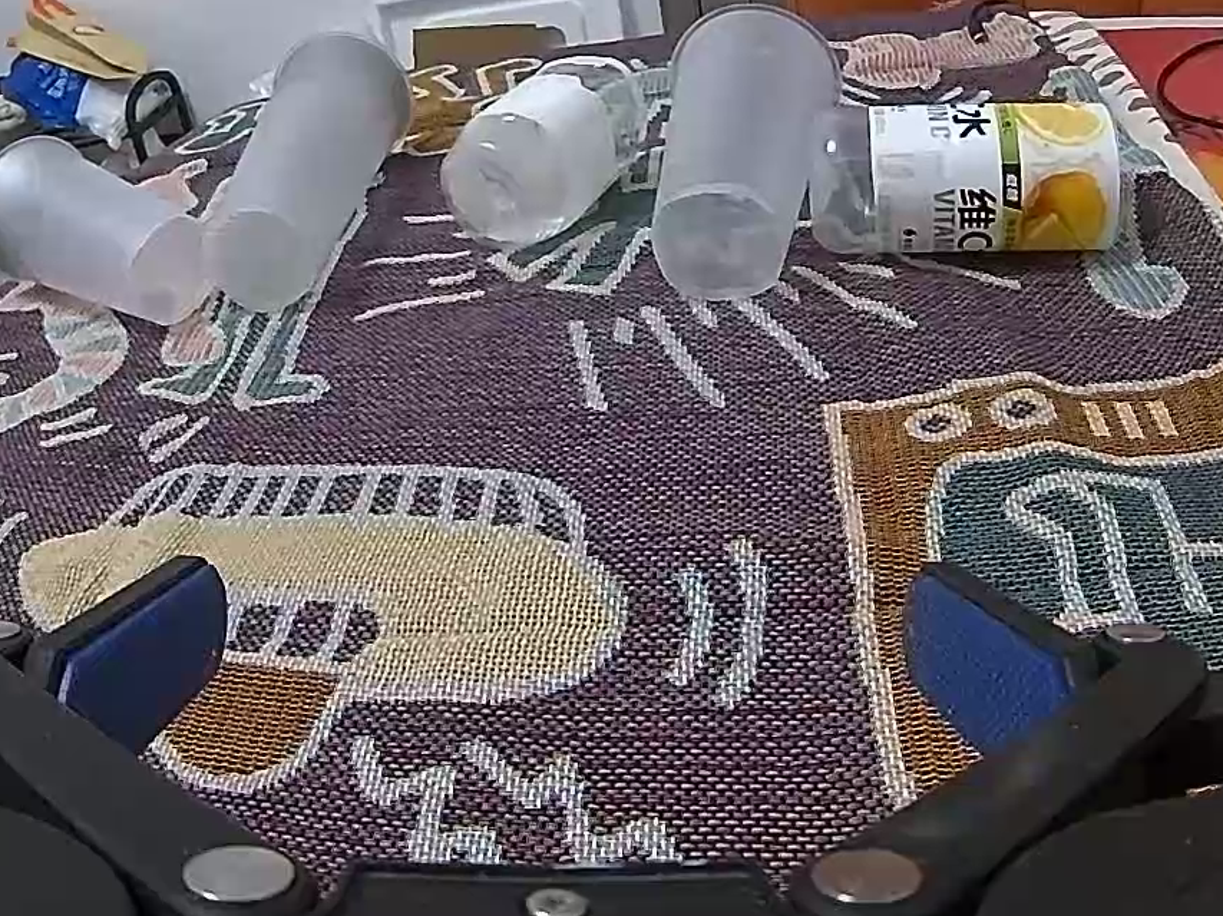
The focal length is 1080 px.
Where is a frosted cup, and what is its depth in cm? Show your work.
Location: (752, 78)
Edges: (663, 144), (810, 163)
Size in pixels = sqrt((810 - 663)**2 + (163 - 144)**2) = 148 px
Actual size ~ 6.2 cm
Distance = focal length * actual size / size in pixels = 1080 * 6.2 / 148 = 45.2 cm
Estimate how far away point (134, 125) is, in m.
1.918
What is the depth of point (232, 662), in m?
0.300
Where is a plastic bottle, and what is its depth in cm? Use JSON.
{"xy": [536, 155], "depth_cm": 48.3}
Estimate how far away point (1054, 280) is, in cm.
39.7
